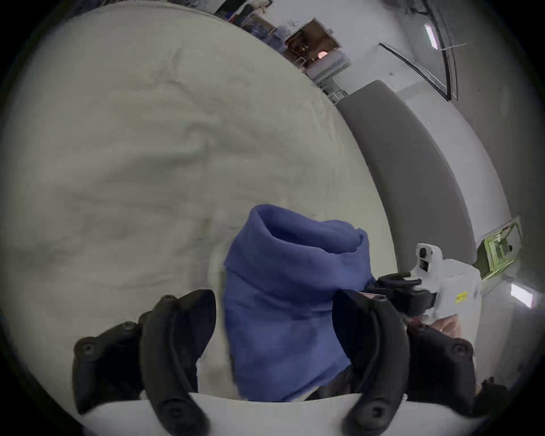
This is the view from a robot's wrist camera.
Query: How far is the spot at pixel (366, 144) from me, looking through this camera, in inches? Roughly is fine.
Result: The z-distance from the camera to the spot at pixel (366, 144) is 36 inches.
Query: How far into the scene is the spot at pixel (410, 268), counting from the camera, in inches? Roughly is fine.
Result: The depth of the spot at pixel (410, 268) is 25 inches.
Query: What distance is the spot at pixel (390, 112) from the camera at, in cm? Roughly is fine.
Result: The camera sees the spot at pixel (390, 112) at a depth of 76 centimeters.
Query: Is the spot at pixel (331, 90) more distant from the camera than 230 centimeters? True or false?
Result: true
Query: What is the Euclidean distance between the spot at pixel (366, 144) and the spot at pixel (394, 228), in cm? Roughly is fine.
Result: The spot at pixel (394, 228) lies at a distance from the spot at pixel (366, 144) of about 59 centimeters.
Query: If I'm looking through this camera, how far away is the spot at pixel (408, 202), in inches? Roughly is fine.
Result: The z-distance from the camera to the spot at pixel (408, 202) is 27 inches.
